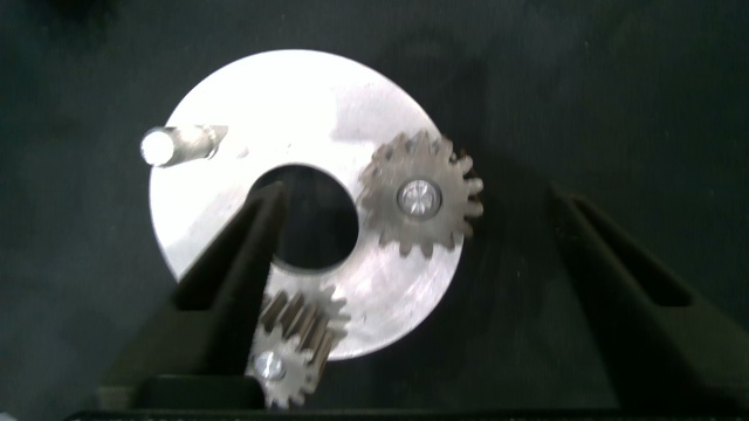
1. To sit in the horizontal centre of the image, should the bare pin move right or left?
Right
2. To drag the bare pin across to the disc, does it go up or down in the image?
Down
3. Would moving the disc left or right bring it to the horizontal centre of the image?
Right
